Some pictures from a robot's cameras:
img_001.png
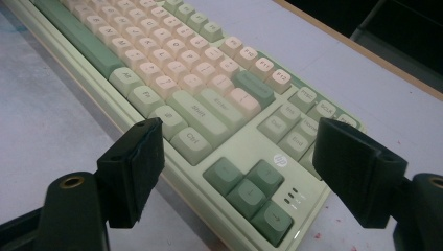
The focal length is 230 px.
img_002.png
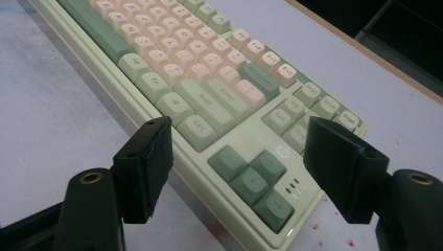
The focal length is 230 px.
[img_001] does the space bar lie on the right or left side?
Left
